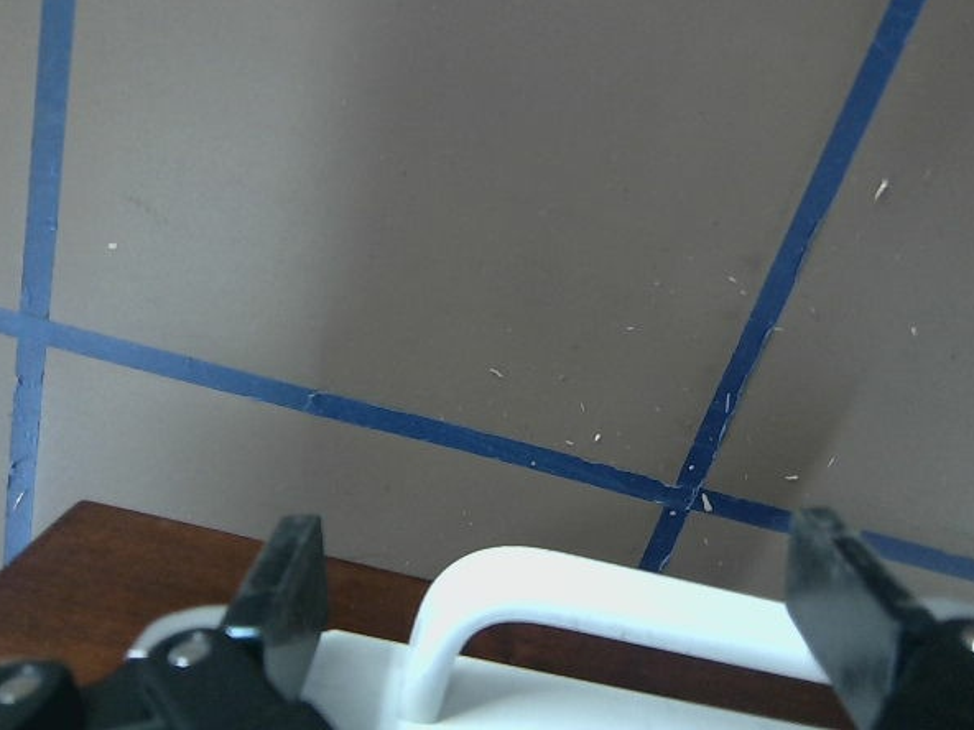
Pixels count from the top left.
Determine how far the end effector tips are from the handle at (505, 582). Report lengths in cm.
Looks like 1.7 cm.
